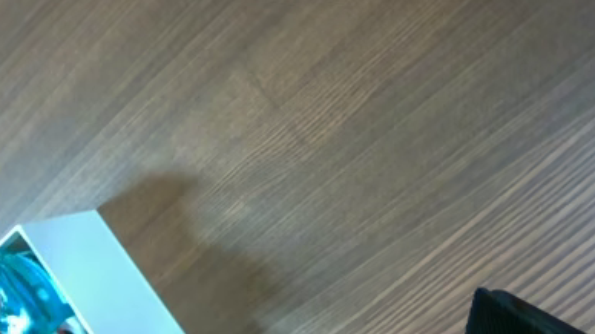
What is the depth gap between the gripper fingertips and the teal cap at [17, 290], along the approach direction only?
Answer: roughly 0.194 meters
Do we move right or left to line up with the teal cap at [17, 290]?
Answer: left
